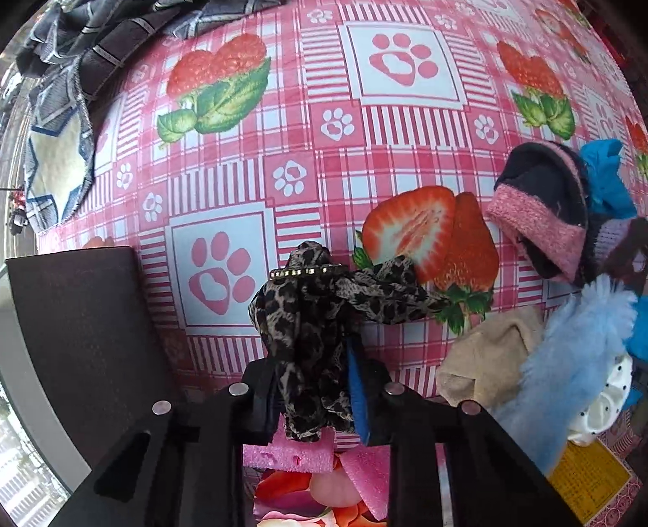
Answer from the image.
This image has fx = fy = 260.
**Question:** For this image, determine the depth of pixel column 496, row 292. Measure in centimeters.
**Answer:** 12.9

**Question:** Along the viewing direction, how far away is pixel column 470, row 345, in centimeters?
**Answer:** 11.5

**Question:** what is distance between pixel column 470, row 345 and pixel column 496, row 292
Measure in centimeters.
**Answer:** 3.9

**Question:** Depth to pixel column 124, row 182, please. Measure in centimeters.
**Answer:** 13.6

